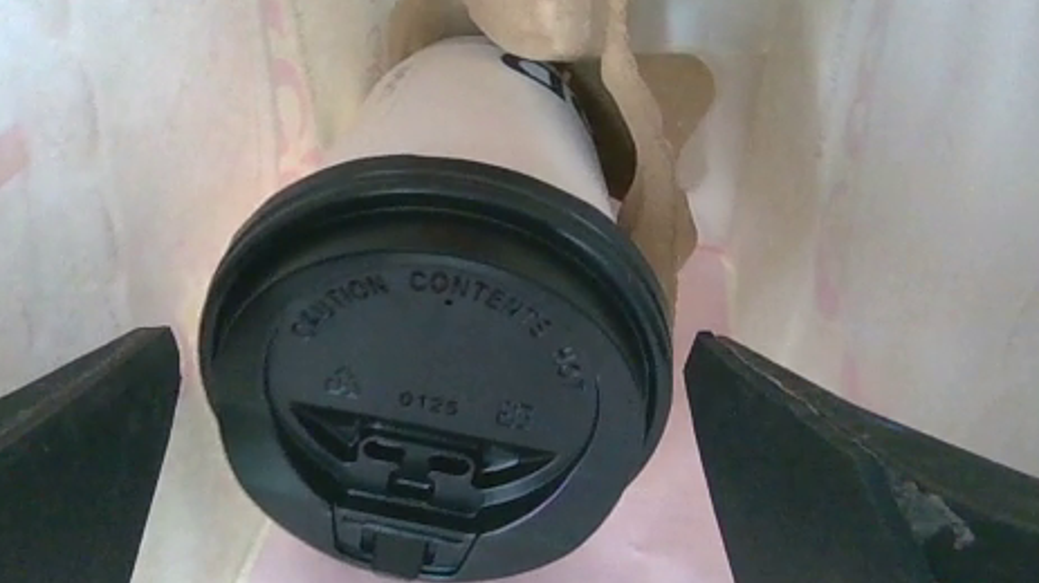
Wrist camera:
<question>Am I right that the lid at column 436, row 344 is wider than 190 mm? Reply YES or NO.</question>
<answer>NO</answer>
<question>From where this photo was taken, how far away is the lid at column 436, row 344?</question>
<answer>143 mm</answer>
